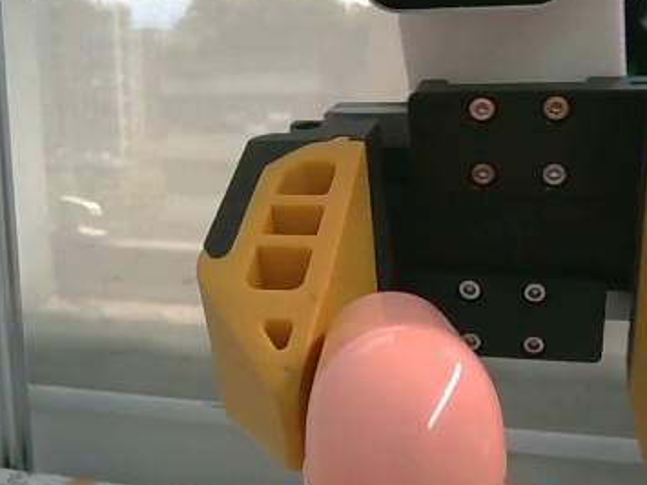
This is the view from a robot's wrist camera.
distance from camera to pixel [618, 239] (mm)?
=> 158 millimeters.
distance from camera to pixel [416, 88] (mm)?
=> 169 millimeters.
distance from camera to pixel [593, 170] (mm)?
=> 152 millimeters.
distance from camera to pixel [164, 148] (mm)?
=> 853 millimeters.
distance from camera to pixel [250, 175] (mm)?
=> 143 millimeters.
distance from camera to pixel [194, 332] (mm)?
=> 883 millimeters.
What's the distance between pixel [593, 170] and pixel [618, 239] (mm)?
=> Roughly 18 millimeters in a straight line.
